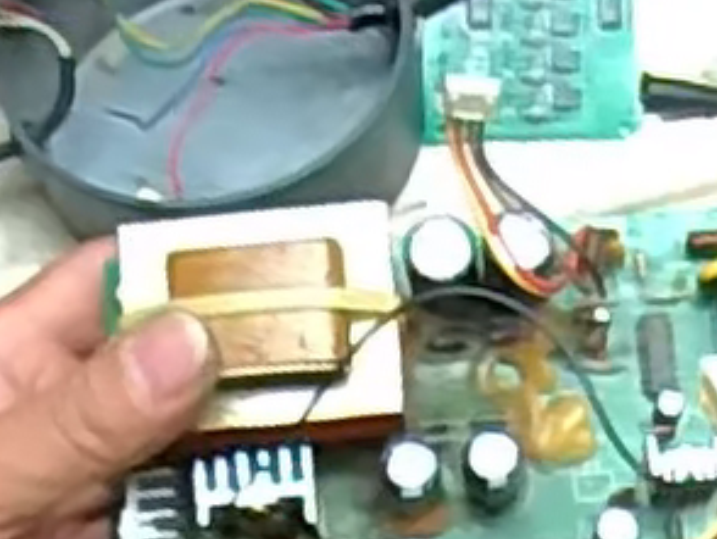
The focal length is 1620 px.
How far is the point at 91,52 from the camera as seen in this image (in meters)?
0.476

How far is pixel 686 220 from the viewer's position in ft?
1.223

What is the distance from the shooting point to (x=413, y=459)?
342mm

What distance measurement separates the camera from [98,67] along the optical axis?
1.569 ft

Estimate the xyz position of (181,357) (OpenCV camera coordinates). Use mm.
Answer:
(-34, 17, 323)

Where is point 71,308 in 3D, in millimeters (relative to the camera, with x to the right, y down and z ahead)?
(-64, 9, 376)

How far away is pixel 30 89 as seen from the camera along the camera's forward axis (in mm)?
442

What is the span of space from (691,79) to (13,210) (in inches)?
7.54

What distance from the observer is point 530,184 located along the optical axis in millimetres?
441

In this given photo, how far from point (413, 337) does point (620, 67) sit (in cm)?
13.0

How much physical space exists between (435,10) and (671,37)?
0.070 metres

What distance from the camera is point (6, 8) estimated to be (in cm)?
43.4

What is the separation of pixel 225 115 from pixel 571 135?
9.7 cm

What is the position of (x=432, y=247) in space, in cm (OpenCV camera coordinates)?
(1.6, -0.5, 35.4)

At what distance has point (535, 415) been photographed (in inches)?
14.19

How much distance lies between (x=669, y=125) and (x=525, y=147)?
0.134ft

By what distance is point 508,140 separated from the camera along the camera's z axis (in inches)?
17.74
